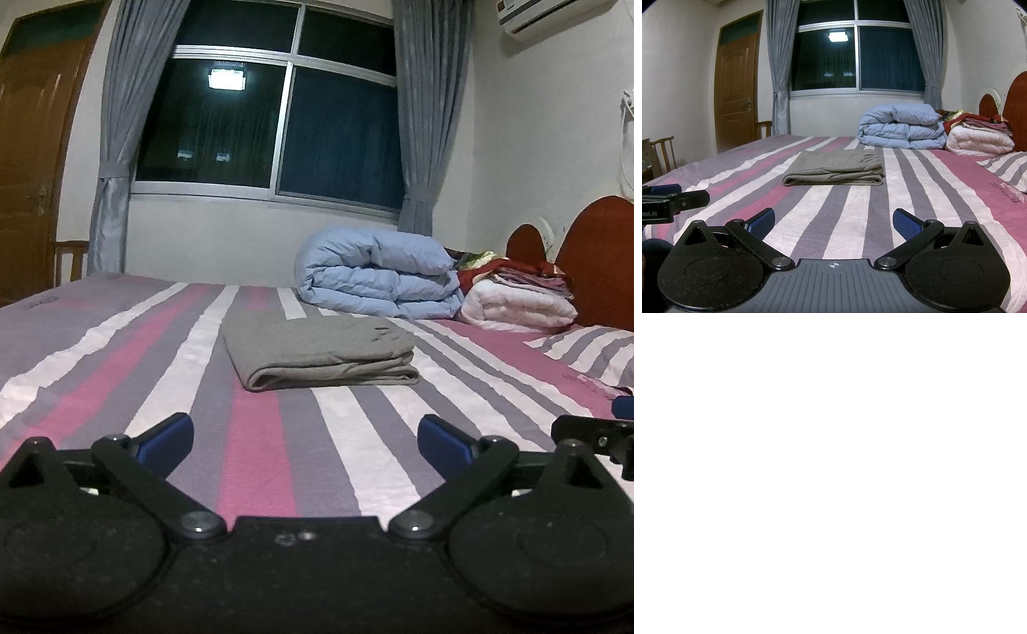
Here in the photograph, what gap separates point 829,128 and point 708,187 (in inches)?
62.65

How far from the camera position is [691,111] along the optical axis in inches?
69.16

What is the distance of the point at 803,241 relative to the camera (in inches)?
11.85

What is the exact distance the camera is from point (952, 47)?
1.41 metres

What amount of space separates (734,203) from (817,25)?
2236 mm

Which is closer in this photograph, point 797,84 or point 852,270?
point 852,270

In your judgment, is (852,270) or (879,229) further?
(879,229)

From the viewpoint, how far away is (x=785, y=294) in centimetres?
4.1

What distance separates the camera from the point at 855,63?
1786 mm

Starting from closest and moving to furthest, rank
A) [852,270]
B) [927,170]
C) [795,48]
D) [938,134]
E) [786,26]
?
1. [852,270]
2. [927,170]
3. [938,134]
4. [786,26]
5. [795,48]

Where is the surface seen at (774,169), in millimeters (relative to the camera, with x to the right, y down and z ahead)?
(-246, 12, 710)

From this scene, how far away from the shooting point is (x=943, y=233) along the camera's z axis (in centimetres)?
7.6

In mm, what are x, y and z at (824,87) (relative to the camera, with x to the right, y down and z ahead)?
(-109, -919, 1922)

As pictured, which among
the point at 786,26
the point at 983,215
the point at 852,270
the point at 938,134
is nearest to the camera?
the point at 852,270

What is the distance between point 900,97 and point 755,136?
1.81 m

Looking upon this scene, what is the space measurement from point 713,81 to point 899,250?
3001 mm

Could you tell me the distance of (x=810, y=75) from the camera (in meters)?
1.91

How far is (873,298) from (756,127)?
7.677 ft

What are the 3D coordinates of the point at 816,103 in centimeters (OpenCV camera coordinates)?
(-20.0, -71.2, 193.8)

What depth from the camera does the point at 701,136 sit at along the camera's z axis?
6.603ft

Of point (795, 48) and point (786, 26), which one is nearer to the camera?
point (786, 26)

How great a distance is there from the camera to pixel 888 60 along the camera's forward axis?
1.71 m

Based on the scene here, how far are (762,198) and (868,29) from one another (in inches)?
84.51
